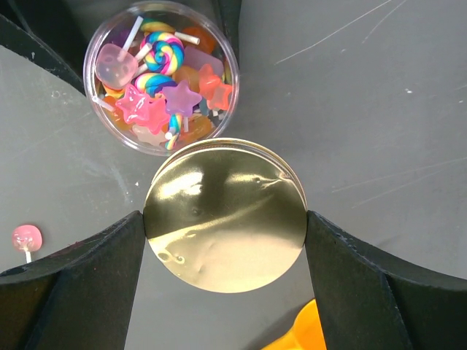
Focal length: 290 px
Find the distance between the jar at pixel 160,76 and the camera.
~159 mm
Distance of the jar at pixel 160,76 relative to the round gold lid at pixel 225,215?
~86 mm
Looking at the picture, what's the actual width of the round gold lid at pixel 225,215?
~80 mm
What's the distance from my viewpoint to the round gold lid at pixel 225,215?
~136 mm
